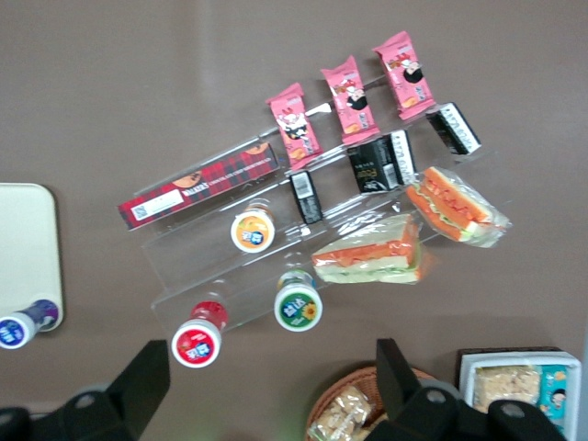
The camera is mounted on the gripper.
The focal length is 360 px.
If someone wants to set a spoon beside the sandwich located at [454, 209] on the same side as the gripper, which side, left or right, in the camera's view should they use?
left

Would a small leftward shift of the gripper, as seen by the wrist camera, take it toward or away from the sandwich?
away from

